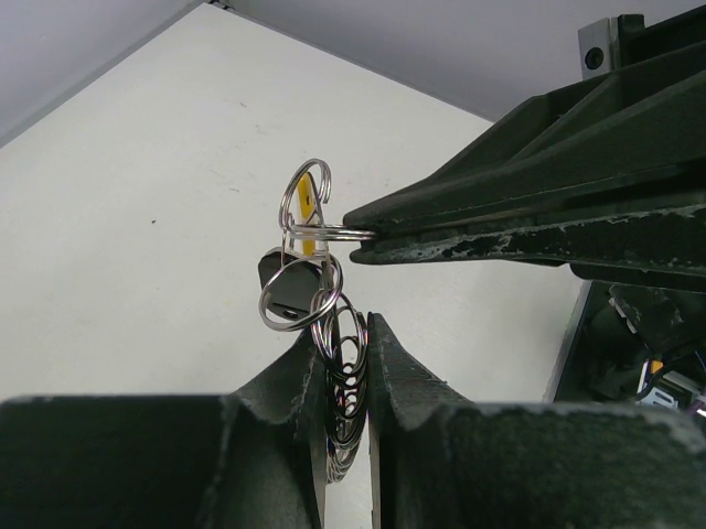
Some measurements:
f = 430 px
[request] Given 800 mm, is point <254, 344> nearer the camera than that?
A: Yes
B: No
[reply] A
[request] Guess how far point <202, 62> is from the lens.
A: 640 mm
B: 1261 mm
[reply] A
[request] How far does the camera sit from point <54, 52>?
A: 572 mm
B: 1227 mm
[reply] A
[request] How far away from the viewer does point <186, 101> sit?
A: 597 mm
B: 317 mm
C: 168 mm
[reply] A
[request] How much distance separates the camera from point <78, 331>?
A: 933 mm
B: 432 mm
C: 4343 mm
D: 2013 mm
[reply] B
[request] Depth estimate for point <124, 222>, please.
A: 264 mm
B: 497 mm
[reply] B
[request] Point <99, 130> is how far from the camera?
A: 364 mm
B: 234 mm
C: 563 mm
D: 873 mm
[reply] C
